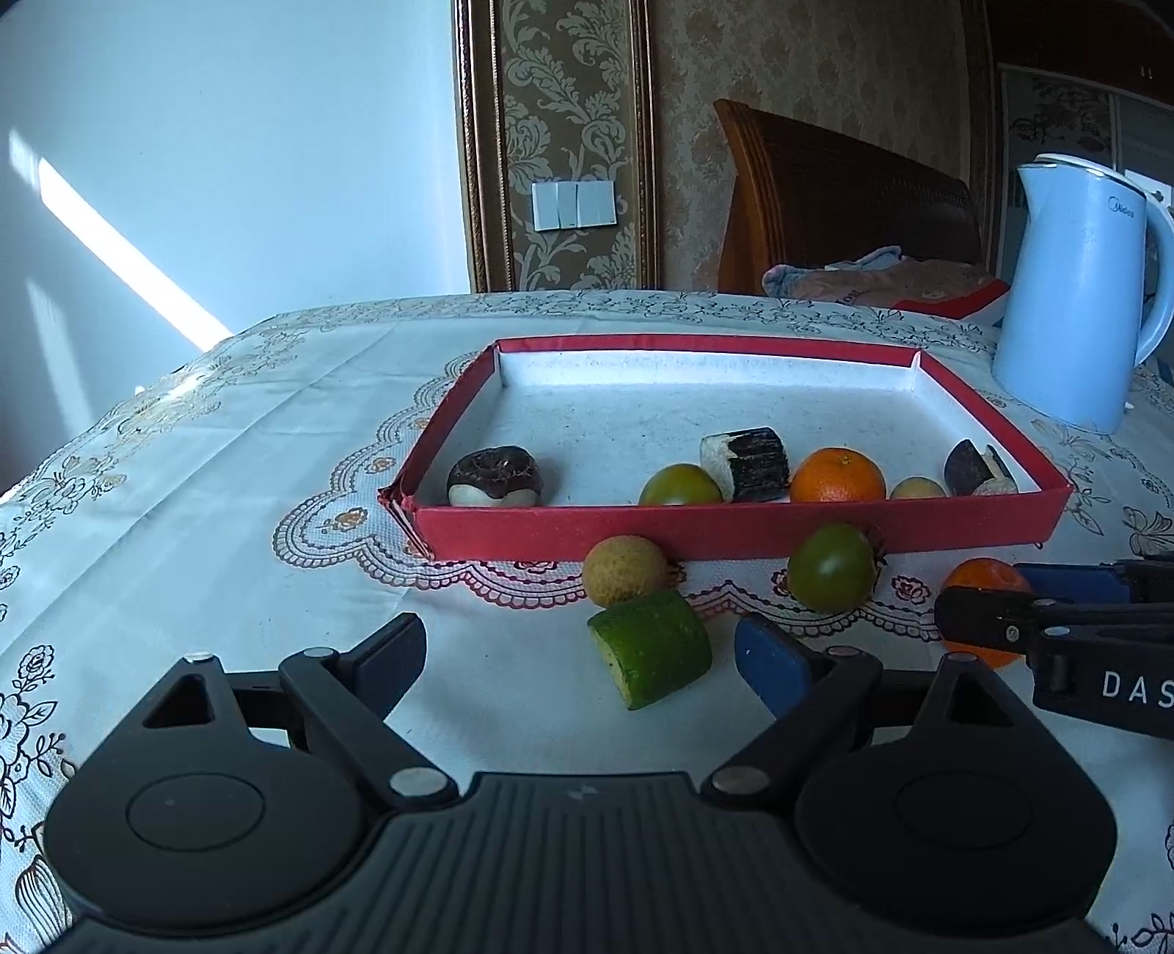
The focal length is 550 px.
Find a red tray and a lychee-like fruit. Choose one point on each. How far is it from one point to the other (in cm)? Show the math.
Red tray: pixel (734, 533), depth ~ 20.7 cm
Lychee-like fruit: pixel (626, 571), depth ~ 18.8 cm
Gap across the image ~ 4.5 cm
Depth gap = 20.7 - 18.8 = 1.9 cm
Total distance = sqrt(gap across the image**2 + depth gap**2) = sqrt(4.5**2 + 1.9**2) = 4.9 cm
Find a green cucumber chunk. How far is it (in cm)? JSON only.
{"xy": [651, 648], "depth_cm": 15.4}
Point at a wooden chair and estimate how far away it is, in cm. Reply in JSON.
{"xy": [844, 199], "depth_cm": 124.2}
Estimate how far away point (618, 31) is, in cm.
78.5
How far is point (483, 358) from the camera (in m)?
0.344
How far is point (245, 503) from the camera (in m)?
0.270
